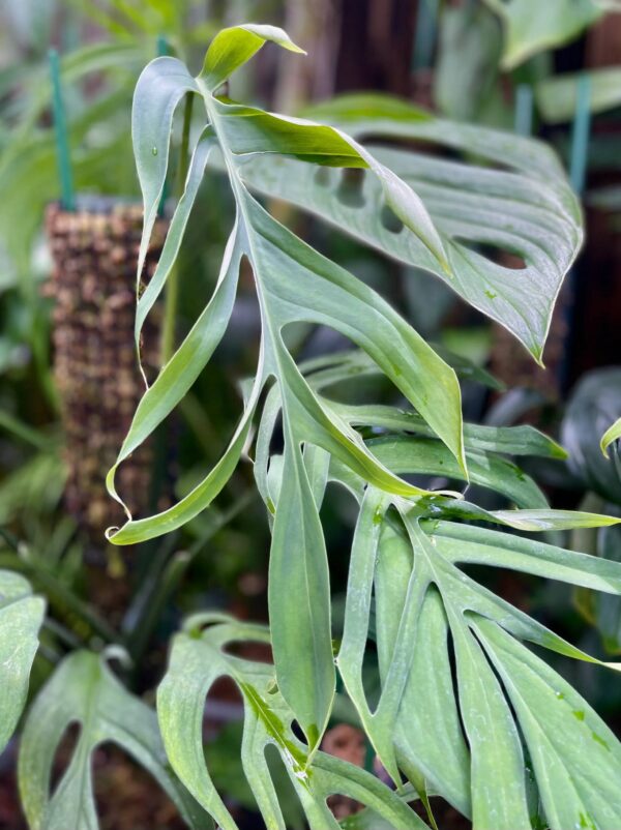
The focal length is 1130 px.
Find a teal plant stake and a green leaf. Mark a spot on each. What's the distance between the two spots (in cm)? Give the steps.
Teal plant stake: at (60, 136), depth: about 85.6 cm
Green leaf: at (450, 204), depth: about 78.9 cm
Difference in the image plane: about 29.4 cm
Depth difference = 85.6 - 78.9 = 6.7 cm
Total distance = sqrt(difference in the image plane^2 + depth difference^2) = sqrt(29.4^2 + 6.7^2) = 30.2 cm
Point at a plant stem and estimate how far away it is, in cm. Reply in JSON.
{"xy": [174, 271], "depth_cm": 78.6}
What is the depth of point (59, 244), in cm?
84.6
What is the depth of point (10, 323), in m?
1.077
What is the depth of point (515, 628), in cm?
61.1
